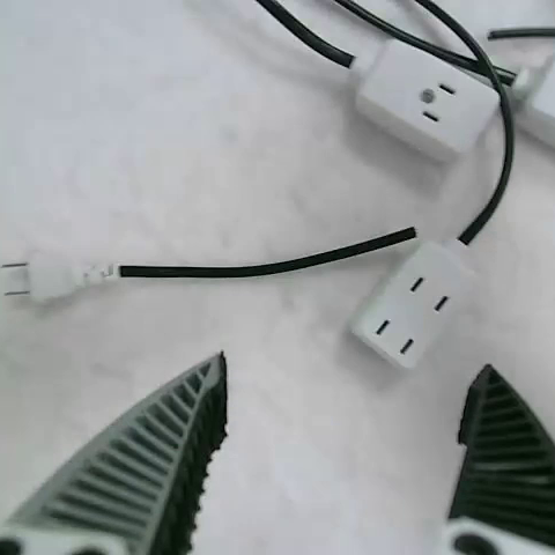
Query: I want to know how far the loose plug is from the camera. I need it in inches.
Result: 8.5
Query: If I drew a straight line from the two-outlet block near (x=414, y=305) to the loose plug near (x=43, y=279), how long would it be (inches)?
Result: 5.9
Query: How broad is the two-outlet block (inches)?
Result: 1.1
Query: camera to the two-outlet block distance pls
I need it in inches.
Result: 8.1
